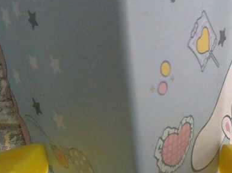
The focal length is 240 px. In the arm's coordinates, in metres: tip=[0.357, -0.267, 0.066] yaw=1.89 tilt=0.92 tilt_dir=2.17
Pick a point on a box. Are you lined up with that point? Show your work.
Box: at (131, 45)
Where the gripper would land if lowered straight down: (129, 155)
Gap right in the image ≈ -0.025 m
Gap up in the image ≈ 0.048 m
Image right, in the arm's axes = (cos(yaw), sin(yaw)) = (cos(1.89), sin(1.89)) = (-0.314, 0.949)
Image up, in the arm's axes = (-sin(yaw), cos(yaw)) = (-0.949, -0.314)
Move = gap right · image right + gap up · image up = -0.025 · (-0.314, 0.949) + 0.048 · (-0.949, -0.314) = (-0.038, -0.039) m
Goal = tip + move = (0.357, -0.267) + (-0.038, -0.039) = (0.319, -0.306) m
Length of the move = √((-0.038)² + (-0.039)²) = 0.054 m
Lined up (within 0.02 m)? 0.054 ≥ 0.02, so no
